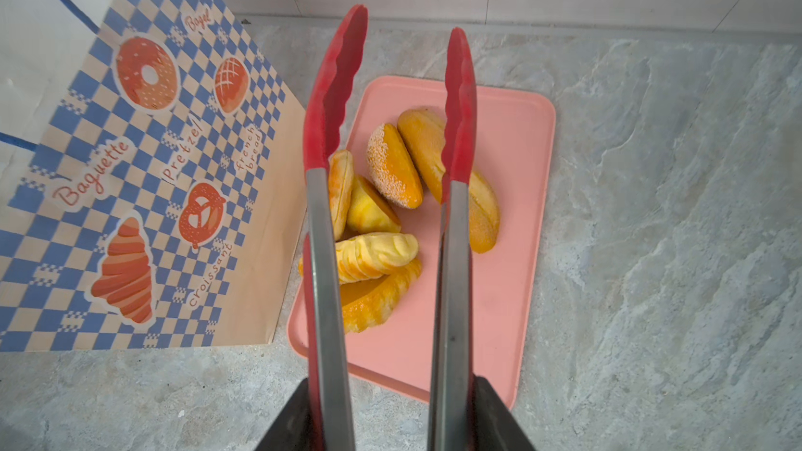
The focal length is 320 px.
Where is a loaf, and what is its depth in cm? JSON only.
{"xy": [394, 175], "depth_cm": 37.7}
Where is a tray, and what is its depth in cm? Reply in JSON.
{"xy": [516, 118], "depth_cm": 43.4}
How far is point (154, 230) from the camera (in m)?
0.242
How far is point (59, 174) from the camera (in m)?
0.187
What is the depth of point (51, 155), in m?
0.183
